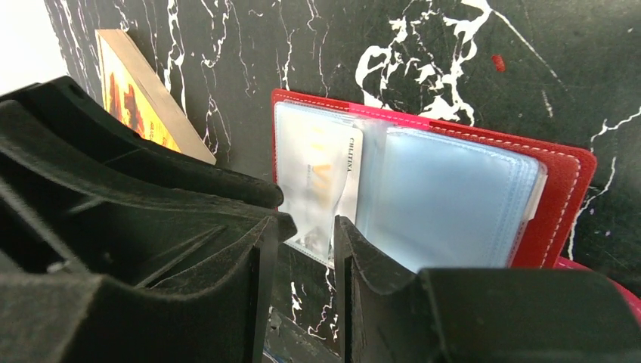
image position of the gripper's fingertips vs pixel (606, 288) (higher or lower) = Higher.
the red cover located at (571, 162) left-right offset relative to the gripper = 93 millimeters to the right.
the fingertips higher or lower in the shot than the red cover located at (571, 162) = Lower.
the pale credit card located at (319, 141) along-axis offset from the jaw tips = 46 millimeters.
